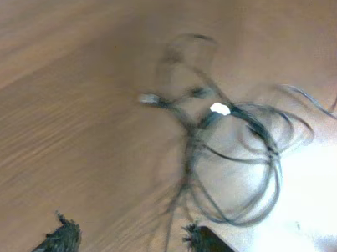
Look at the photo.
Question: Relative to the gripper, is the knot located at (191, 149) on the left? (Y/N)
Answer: N

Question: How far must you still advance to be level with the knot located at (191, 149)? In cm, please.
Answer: 28.3

